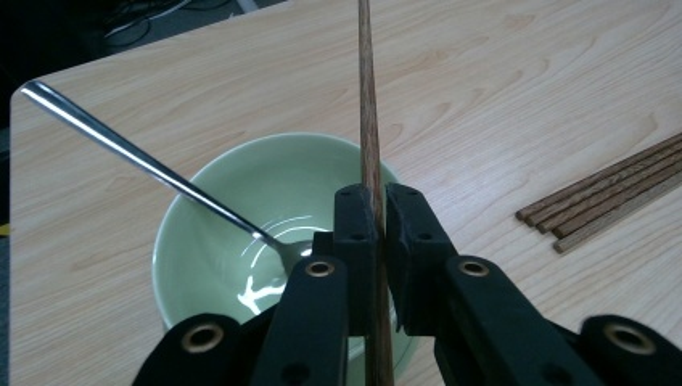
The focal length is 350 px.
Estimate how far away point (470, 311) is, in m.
0.061
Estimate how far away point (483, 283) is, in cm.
6.7
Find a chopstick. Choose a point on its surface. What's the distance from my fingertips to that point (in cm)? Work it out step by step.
Where the fingertips would meet: at (371, 216), depth ~ 11.4 cm
Chopstick: at (581, 211), depth ~ 23.1 cm
Ahead = object depth - fingertip depth = 23.1 - 11.4 = 11.7 cm
Right of the fingertips ~ 15.0 cm
Down from the fingertips ~ 0.5 cm
Total distance = sqrt(ahead**2 + right**2 + down**2) = sqrt(11.7**2 + 15.0**2 + 0.5**2) = 19.0 cm
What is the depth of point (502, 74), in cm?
32.0
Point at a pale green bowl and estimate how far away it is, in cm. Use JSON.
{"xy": [275, 179], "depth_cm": 20.5}
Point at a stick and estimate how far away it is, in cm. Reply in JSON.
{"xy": [377, 341], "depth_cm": 8.3}
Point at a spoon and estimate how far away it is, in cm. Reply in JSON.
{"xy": [44, 95], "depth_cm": 14.6}
